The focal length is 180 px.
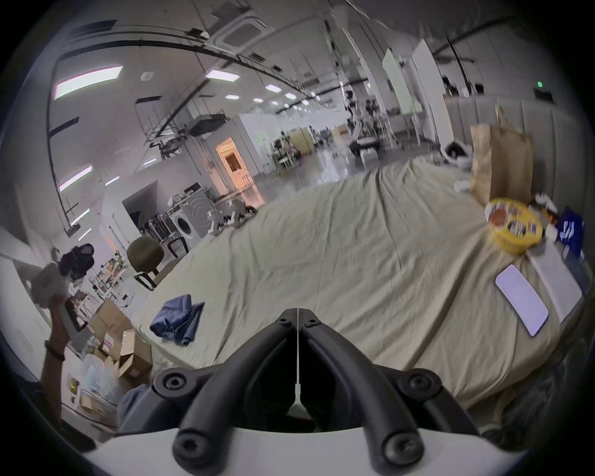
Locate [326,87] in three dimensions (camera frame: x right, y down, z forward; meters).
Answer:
(1.144, -5.935, 5.198)

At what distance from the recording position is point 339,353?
63 millimetres

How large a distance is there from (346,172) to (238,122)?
5.735 m

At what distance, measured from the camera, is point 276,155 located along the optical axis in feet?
20.592

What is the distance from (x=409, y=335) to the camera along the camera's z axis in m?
0.233

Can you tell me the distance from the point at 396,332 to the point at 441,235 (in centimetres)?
29.6

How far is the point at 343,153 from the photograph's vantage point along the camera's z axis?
15.060 feet

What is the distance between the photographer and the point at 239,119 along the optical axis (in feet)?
19.550

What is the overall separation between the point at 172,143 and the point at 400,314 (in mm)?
8709

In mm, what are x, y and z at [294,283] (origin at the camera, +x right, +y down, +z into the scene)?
(-8, 123, 470)

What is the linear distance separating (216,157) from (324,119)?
16.215 ft

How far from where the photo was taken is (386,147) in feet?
11.238

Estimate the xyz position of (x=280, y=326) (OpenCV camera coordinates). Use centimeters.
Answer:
(-0.9, 4.7, 8.7)

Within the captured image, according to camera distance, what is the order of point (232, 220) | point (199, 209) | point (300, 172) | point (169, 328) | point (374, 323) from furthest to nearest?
point (300, 172), point (199, 209), point (232, 220), point (169, 328), point (374, 323)

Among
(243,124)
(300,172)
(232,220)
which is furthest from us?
(243,124)

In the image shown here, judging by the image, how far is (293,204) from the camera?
102.1cm

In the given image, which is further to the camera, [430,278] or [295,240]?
[295,240]

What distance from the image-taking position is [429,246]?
0.365 meters

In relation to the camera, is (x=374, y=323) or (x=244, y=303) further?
(x=244, y=303)

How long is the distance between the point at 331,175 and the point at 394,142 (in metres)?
1.990

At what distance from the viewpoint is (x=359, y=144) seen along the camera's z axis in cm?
339.1

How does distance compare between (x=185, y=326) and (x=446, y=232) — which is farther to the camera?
(x=185, y=326)

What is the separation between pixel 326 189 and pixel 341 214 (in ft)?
1.235
